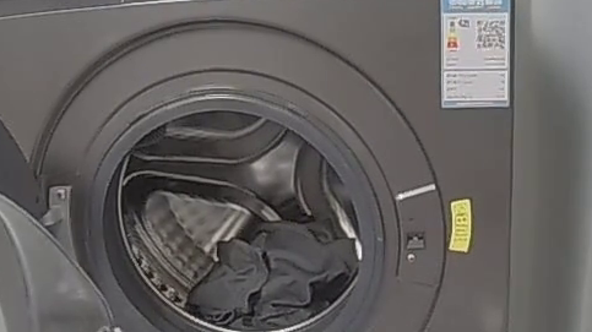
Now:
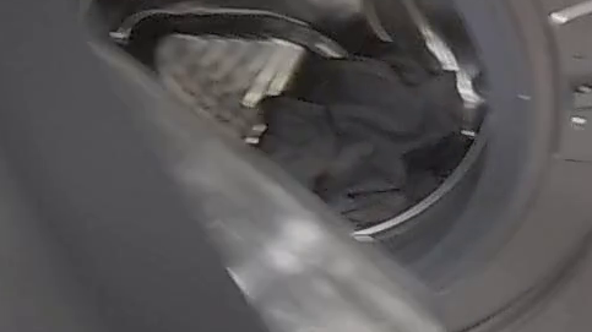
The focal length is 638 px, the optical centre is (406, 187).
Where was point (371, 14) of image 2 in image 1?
[300, 195]
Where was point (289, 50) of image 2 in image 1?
[241, 212]
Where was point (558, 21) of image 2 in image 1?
[400, 199]
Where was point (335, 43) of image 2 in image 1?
[274, 211]
